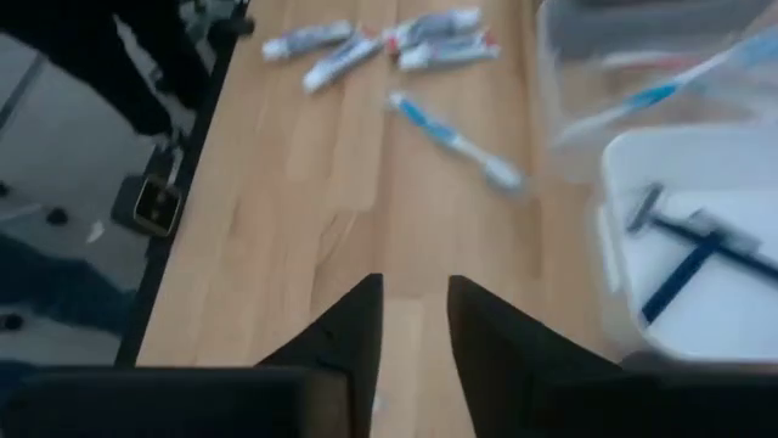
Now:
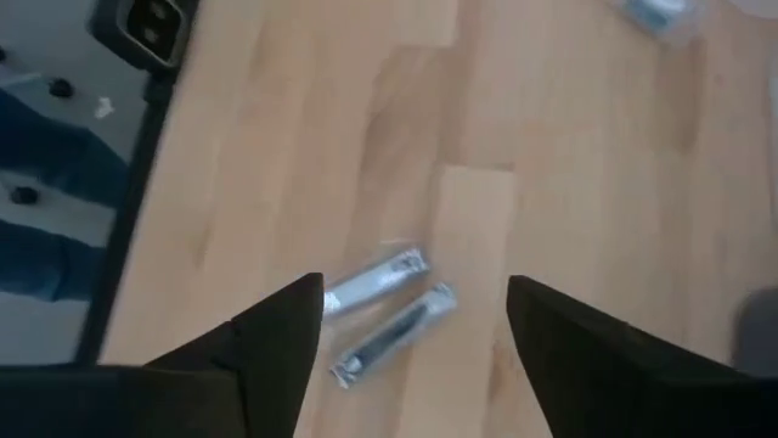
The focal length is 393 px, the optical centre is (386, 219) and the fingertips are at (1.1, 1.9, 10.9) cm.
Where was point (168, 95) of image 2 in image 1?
[165, 252]
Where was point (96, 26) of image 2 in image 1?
[117, 213]
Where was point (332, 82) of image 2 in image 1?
[288, 238]
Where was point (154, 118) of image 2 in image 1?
[154, 270]
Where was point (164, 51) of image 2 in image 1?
[164, 223]
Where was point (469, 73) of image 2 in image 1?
[385, 228]
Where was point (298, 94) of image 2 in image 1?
[263, 248]
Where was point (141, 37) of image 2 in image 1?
[149, 216]
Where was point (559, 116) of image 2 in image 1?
[449, 256]
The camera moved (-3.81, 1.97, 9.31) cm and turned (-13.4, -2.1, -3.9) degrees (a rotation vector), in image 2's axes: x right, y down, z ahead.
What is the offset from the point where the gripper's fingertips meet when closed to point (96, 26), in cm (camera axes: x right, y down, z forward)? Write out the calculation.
Match in image 1: (117, 213)
Lens distortion: small
Corrected for the turn = (117, 213) rotated by (13.4, 2.1, 3.9) degrees = (133, 102)
Parallax in y = 102 - 26 = 76 px
Pixels from centre = 102 - 219 = -117 px
Depth = (focal length * move down - pixels from centre * move ahead) / parallax = (393 * 1.97 - (-117) * 9.31) / 76 = (774.21 - (-1089.27)) / 76 = 1863.48 / 76 = 24.5 cm
Right of the camera ≈ -18.4 cm
Down from the camera ≈ -12.2 cm
Offset = (right, down, depth) - fingertips = (-18.4, -12.2, 24.5) - (1.1, 1.9, 10.9) = (-19.5, -14.1, 13.6) cm
Between the fingers? no
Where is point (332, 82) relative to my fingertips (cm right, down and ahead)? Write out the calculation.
Match in image 1: (288, 238)
Lens distortion: small
Corrected for the turn = (288, 238) rotated by (13.4, 2.1, 3.9) degrees = (304, 139)
Parallax in y = 139 - 82 = 57 px
Pixels from centre = 139 - 219 = -80 px
Depth = (focal length * move down - pixels from centre * move ahead) / parallax = (393 * 1.97 - (-80) * 9.31) / 57 = (774.21 - (-744.8)) / 57 = 1519.01 / 57 = 26.6 cm
Right of the camera = (x - centre x) * depth / focal length = (332 - 386) * 26.6 / 393 = -3.7 cm
Down from the camera = (y - centre y) * depth / focal length = (82 - 219) * 26.6 / 393 = -9.3 cm
Offset = (right, down, depth) - fingertips = (-3.7, -9.3, 26.6) - (1.1, 1.9, 10.9) = (-4.8, -11.2, 15.7) cm
Between the fingers? no
